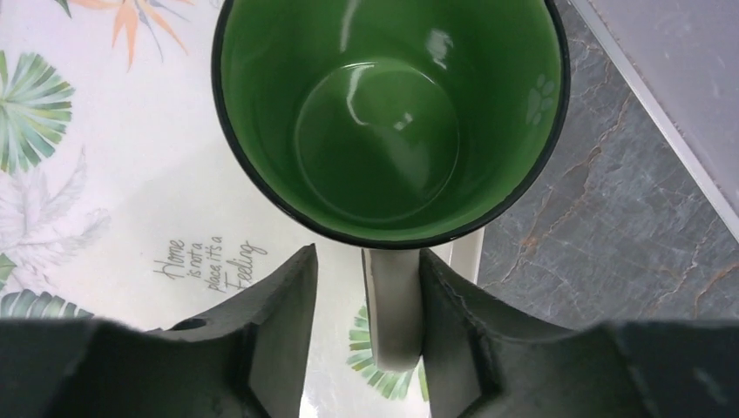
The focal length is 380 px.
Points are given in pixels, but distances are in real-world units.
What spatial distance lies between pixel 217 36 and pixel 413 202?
0.118m

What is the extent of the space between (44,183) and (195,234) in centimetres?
9.5

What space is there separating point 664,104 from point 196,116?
27.4 cm

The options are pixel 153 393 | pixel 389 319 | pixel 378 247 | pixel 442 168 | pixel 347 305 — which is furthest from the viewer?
pixel 347 305

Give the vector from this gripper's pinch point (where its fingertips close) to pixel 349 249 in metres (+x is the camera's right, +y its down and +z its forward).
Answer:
(-0.008, 0.005, 0.064)

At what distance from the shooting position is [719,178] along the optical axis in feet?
0.715

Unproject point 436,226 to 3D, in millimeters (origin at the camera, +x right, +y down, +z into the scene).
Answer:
(20, 5, 112)

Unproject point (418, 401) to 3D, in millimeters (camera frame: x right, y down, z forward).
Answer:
(29, 109, 213)

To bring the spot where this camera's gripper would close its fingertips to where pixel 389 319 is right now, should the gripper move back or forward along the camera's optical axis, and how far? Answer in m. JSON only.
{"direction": "back", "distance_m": 0.028}

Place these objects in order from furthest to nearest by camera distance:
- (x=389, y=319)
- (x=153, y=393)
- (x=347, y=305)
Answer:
(x=347, y=305), (x=389, y=319), (x=153, y=393)

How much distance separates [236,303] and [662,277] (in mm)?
240

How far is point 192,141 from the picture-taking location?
0.710ft

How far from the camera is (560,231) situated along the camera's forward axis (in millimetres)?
218

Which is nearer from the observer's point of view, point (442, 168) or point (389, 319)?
point (389, 319)

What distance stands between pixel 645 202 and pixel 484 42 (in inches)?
5.95

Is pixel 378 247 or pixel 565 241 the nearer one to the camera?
pixel 378 247

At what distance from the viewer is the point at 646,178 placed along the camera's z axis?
0.715 feet

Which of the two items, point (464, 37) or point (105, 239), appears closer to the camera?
point (464, 37)

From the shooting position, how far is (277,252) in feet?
0.701

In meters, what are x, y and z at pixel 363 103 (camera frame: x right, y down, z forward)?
(-0.002, -0.055, 0.193)

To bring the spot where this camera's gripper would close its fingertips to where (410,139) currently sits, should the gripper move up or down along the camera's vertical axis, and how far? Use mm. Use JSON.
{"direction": "up", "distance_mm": 53}

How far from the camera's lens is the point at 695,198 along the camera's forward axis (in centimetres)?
21.7

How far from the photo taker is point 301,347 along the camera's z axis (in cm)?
11.5

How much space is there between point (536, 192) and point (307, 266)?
154 millimetres

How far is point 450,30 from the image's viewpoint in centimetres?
15.5

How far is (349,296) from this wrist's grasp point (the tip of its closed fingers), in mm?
72

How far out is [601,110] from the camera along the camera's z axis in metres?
0.220
